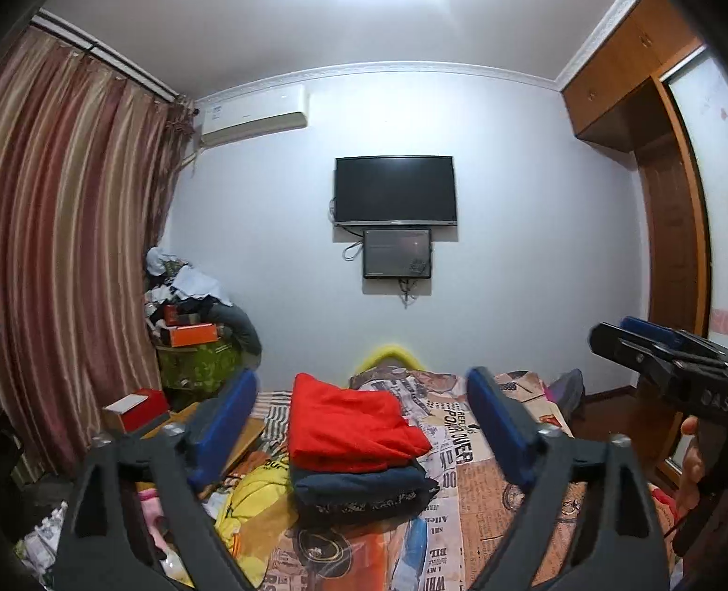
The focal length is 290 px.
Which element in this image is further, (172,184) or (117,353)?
(172,184)

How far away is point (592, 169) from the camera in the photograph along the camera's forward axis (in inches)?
58.74

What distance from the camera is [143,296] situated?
140.9 cm

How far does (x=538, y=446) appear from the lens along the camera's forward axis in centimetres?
7.8

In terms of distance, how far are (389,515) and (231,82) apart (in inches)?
101.84

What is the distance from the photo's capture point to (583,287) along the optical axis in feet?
5.135

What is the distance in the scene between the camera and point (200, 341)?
1344 mm

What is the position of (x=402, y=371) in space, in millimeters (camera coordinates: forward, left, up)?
(1013, -138, -277)

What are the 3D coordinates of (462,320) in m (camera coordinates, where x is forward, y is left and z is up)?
(1.665, -0.598, -0.148)

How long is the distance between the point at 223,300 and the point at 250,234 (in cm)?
48.6

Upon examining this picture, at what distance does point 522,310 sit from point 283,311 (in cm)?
151.1

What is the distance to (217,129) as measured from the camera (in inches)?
62.95

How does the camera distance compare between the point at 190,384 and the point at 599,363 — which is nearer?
the point at 190,384

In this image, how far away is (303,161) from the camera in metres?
1.690

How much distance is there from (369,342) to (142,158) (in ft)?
6.551

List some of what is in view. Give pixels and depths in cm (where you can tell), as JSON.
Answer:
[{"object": "wardrobe", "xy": [673, 201]}, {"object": "newspaper-print sheet", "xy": [477, 481], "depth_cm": 47.3}, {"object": "folded dark navy garment", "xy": [360, 493], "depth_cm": 39.7}, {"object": "curtain", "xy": [66, 253]}, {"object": "folded red garment", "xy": [355, 423], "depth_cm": 48.2}]

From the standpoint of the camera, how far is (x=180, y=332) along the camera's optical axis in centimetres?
126.7
